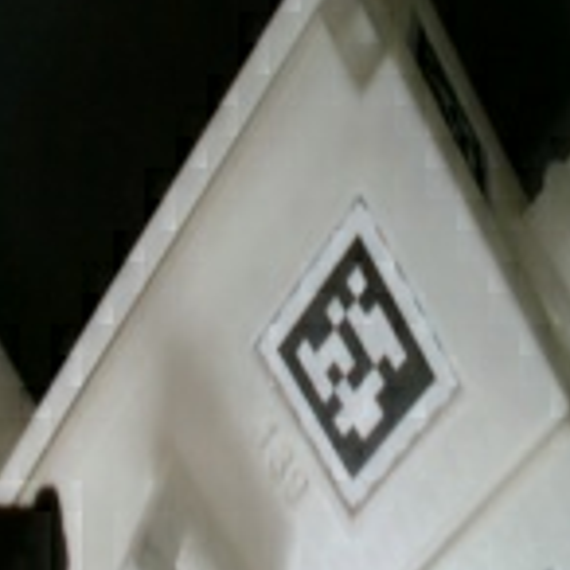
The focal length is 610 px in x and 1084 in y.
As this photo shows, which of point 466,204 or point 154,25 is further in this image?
point 154,25

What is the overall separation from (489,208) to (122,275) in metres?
0.066

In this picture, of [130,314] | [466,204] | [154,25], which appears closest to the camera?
[466,204]

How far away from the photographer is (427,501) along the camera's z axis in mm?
109

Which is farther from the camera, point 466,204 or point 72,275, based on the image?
point 72,275

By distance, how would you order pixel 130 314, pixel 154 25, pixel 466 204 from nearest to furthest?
1. pixel 466 204
2. pixel 130 314
3. pixel 154 25

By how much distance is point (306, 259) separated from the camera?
10.3cm

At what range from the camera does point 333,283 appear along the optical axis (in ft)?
0.338

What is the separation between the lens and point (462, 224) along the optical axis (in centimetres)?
9.5

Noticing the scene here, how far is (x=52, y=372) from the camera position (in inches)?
7.67

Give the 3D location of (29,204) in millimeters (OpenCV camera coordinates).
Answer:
(-72, -13, 182)

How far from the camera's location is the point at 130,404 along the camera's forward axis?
11.9 centimetres

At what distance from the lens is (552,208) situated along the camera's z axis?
114mm

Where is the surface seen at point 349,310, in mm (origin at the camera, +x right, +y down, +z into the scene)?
(11, 2, 104)

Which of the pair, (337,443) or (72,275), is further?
(72,275)

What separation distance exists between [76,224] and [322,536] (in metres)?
0.098

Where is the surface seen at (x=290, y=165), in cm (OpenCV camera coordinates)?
(0.1, -1.1, 10.0)

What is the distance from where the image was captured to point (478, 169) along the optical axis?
4.52 inches

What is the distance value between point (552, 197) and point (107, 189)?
0.385ft

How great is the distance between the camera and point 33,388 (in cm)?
19.8

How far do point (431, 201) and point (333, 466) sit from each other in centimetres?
3.4

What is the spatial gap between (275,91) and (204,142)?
1.4 centimetres

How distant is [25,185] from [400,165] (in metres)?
0.125
